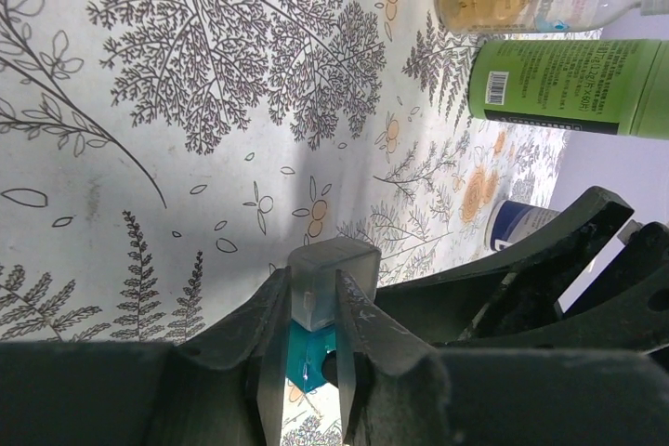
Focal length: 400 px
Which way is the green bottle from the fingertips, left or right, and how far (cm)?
Close to 14.8 cm to the right.
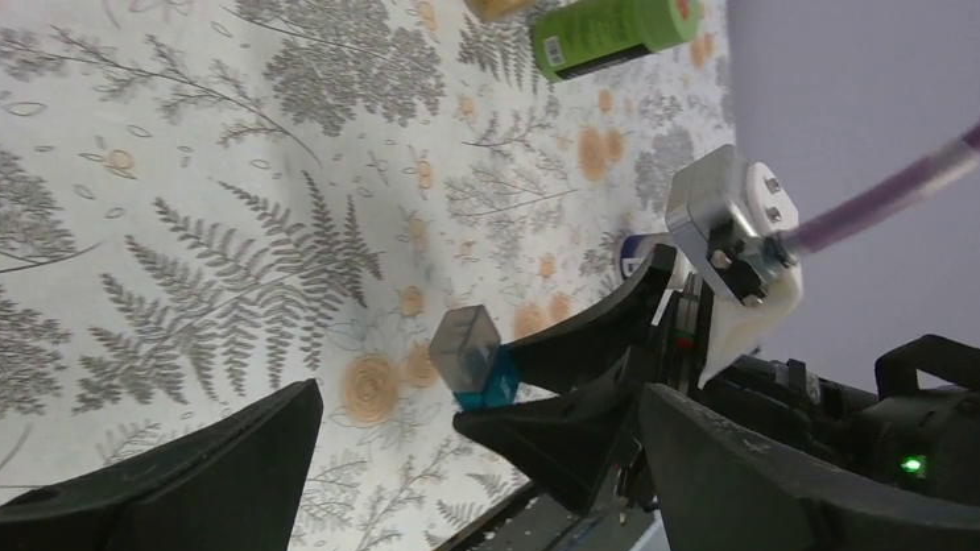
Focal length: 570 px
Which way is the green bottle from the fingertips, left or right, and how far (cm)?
Close to 7.5 cm to the right.
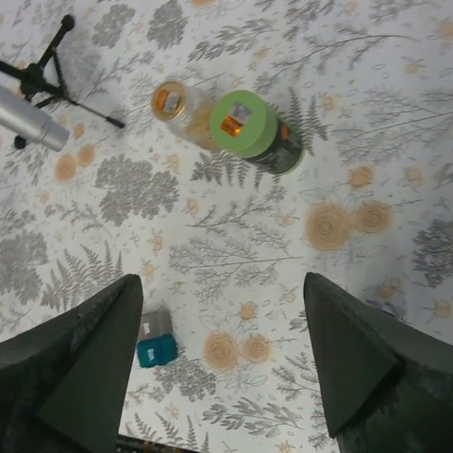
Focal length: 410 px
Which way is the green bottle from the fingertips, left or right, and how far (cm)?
Close to 2.0 cm to the right.
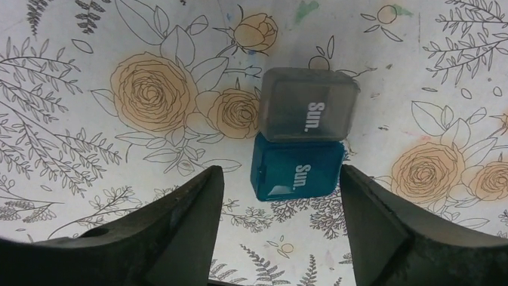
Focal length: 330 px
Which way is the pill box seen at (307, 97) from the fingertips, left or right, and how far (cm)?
Close to 1.0 cm to the right.
